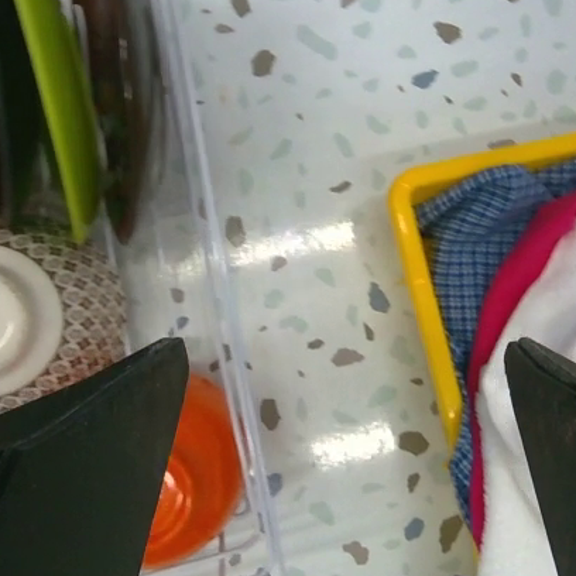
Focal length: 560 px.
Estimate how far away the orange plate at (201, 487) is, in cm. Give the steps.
Physical size ≈ 8.3 cm
Opposite edges: (184, 557), (225, 397)
Size in pixels = √((225 − 184)² + (557 − 397)²) = 165 px
Depth = focal length × physical size / size in pixels = 560 × 8.3 / 165 = 28.2 cm
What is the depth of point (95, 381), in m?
0.108
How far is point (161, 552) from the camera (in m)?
0.273
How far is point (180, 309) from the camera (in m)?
0.351
